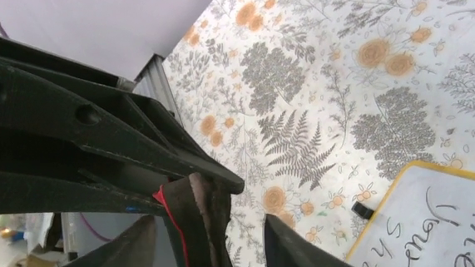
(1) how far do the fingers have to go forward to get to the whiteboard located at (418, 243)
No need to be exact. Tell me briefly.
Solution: Estimated 5 cm.
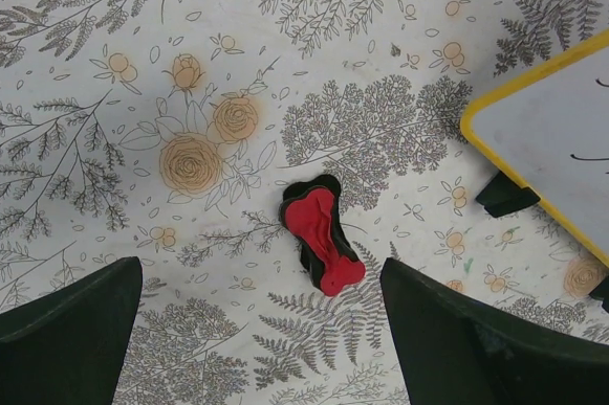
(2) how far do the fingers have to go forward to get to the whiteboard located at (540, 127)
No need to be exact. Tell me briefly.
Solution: Estimated 11 cm.
